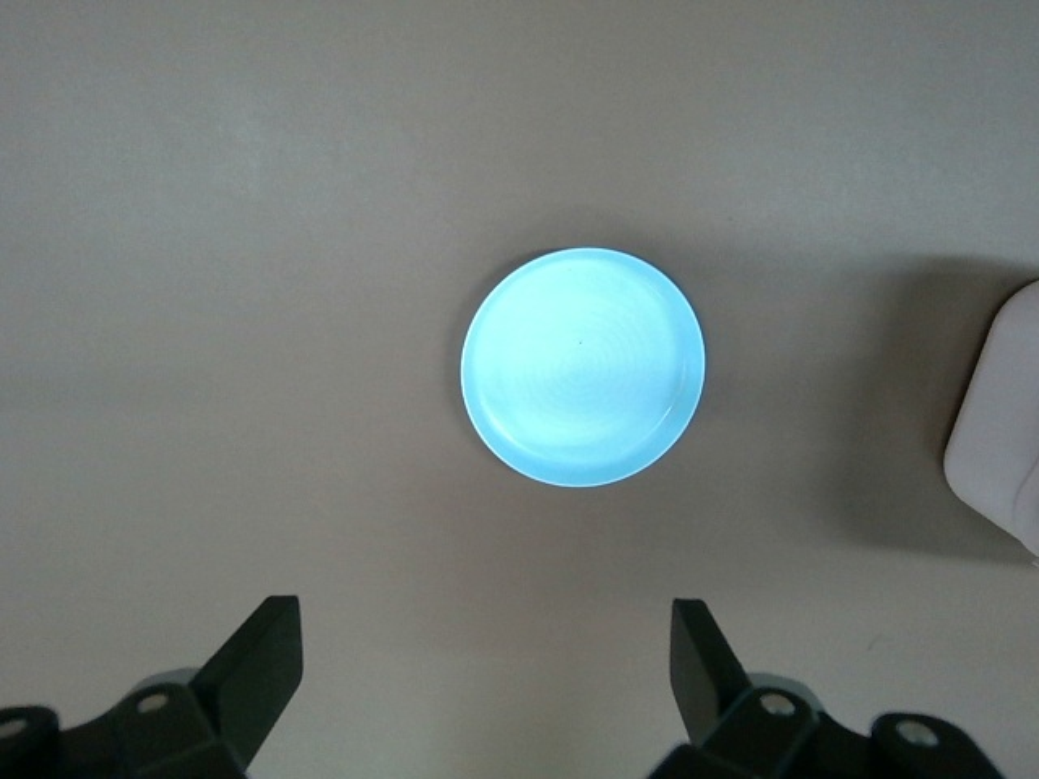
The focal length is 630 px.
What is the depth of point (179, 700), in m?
0.106
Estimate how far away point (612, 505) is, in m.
0.526
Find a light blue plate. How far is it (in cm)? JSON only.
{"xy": [582, 352], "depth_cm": 48.5}
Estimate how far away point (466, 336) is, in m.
0.460
